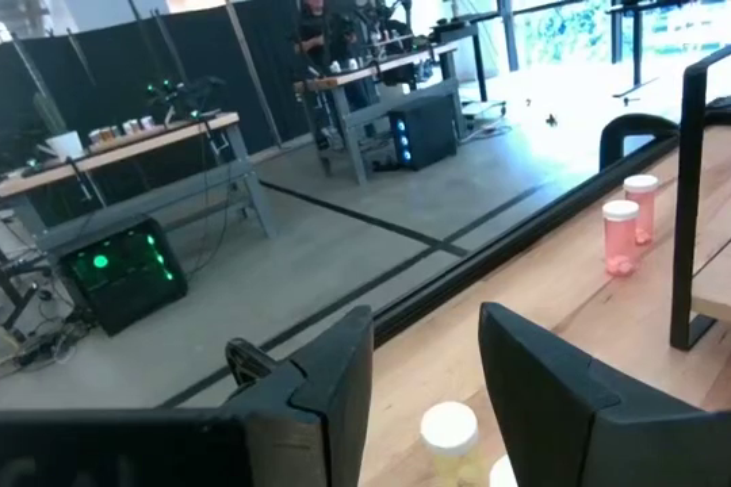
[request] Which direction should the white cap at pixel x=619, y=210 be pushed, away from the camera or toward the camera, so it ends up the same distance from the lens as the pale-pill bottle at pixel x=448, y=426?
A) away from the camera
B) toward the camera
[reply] B
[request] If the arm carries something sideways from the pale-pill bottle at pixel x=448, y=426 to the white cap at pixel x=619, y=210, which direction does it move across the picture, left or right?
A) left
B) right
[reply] B
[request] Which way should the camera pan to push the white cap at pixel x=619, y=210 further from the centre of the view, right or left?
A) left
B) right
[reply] A
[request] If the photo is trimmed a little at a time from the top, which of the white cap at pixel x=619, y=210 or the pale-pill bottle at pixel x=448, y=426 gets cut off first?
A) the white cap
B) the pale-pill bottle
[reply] A
